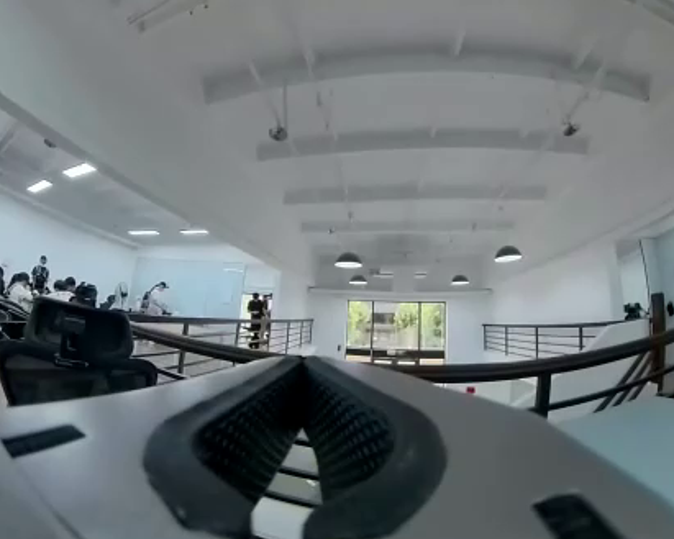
[request] Let me check the distance from the surface at 151,100 to the surface at 243,38.
[reply] The Euclidean distance from the surface at 151,100 to the surface at 243,38 measures 1.08 m.
[request] Let me check the distance from the surface at 243,74 to the surface at 138,277.
[reply] The Euclidean distance from the surface at 243,74 to the surface at 138,277 measures 6.57 m.
[request] Let me check the distance from the surface at 166,279 to the surface at 394,344.
[reply] The Euclidean distance from the surface at 166,279 to the surface at 394,344 measures 6.69 m.
[request] Camera distance of the surface at 243,74?
[reply] The photo places the surface at 243,74 at a depth of 2.06 m.
[request] What's the range from the camera to the surface at 243,38?
[reply] The distance between the camera and the surface at 243,38 comes out to 1.61 m.
[request] Can you tell how far the surface at 394,344 is from the camera?
[reply] Relative to the camera, the surface at 394,344 sits at a depth of 7.12 m.
[request] Tell me whether the surface at 138,277 is closer to the camera than the surface at 371,69. Return a boolean.
[reply] False
[request] How far back from the lens is the surface at 151,100?
[reply] Relative to the camera, the surface at 151,100 sits at a depth of 1.60 m.
